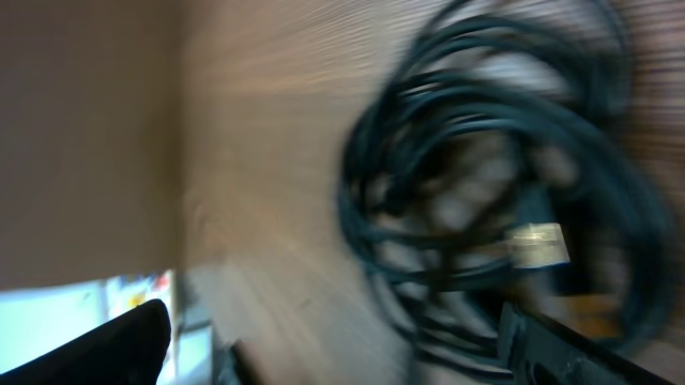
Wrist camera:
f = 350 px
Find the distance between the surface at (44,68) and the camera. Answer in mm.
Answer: 626 mm
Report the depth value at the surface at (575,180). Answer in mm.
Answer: 122 mm
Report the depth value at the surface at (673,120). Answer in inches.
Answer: 4.1 in
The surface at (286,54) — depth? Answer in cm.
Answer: 31.5 cm
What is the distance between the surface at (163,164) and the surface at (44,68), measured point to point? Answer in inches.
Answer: 10.2 in
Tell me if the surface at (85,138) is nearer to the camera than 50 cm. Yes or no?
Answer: No
